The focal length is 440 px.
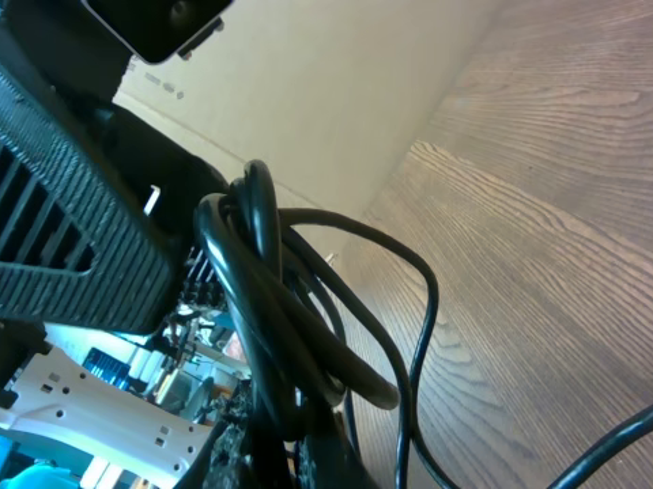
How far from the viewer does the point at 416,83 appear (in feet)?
2.85

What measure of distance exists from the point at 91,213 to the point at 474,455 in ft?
1.30

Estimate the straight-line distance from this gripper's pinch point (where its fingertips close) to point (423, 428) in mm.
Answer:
403

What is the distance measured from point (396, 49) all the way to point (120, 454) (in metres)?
0.79

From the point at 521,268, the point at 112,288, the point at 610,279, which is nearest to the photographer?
the point at 112,288

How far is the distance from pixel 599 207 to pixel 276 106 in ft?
2.01

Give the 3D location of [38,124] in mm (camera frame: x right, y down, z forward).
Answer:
(-50, -21, 73)

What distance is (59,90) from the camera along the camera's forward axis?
0.14 meters

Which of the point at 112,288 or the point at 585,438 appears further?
the point at 585,438

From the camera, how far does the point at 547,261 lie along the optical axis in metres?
0.42

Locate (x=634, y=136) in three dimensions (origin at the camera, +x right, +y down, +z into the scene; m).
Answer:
(0.268, -0.094, 0.404)

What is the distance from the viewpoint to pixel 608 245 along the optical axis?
372 millimetres

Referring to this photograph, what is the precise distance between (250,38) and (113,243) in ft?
2.75

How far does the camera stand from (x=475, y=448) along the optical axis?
0.39 m

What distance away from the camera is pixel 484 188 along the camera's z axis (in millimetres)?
576

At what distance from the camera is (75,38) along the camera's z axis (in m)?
0.14

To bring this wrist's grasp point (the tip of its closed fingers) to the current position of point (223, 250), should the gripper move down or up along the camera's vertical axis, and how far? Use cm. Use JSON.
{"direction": "up", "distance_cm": 3.3}

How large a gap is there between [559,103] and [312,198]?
1.652 ft

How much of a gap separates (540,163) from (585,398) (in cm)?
26.9

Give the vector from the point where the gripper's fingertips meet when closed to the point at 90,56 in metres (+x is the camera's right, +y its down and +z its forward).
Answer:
(-0.076, -0.101, 0.055)

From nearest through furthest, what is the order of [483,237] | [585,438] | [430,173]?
[585,438], [483,237], [430,173]

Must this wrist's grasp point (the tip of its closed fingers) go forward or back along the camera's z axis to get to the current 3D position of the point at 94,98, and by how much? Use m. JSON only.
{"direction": "forward", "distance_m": 0.051}

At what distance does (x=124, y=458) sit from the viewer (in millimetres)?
358

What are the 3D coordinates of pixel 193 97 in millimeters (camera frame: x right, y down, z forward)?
(-257, -285, 833)

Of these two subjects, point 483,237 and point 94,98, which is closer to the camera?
point 94,98

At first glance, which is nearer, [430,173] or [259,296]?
[259,296]

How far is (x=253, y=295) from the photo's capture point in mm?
76
